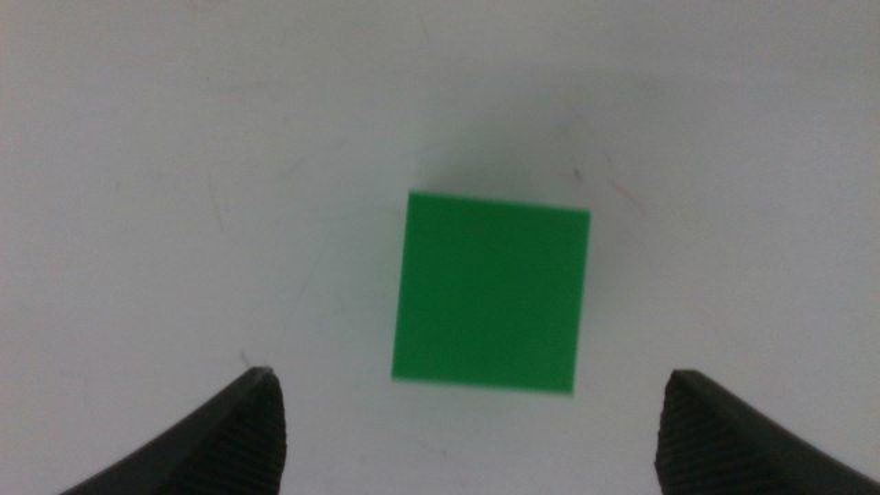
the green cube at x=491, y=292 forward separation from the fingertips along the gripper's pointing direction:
52 millimeters
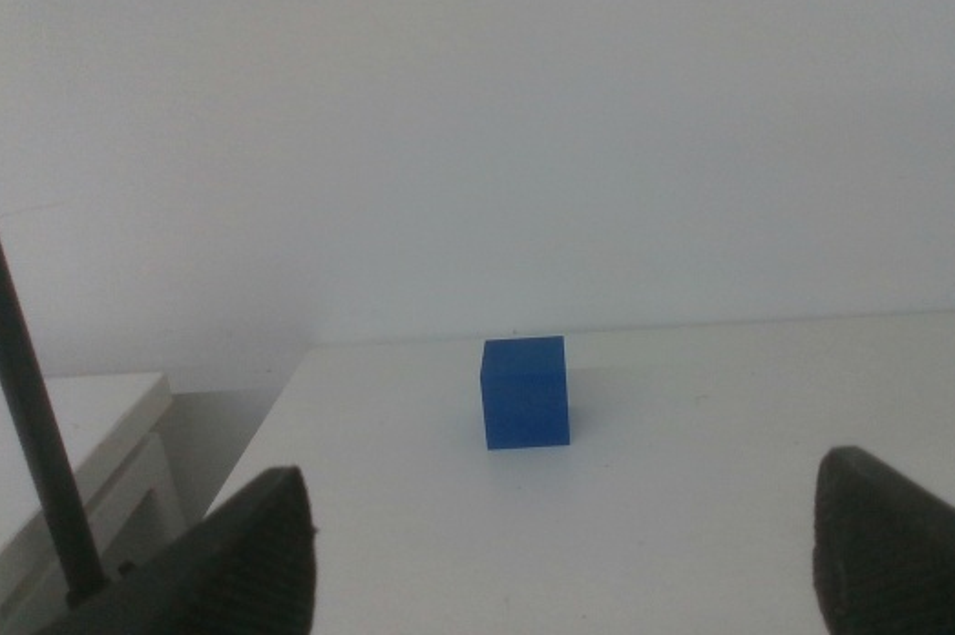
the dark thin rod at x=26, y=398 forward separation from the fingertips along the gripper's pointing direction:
262 millimeters
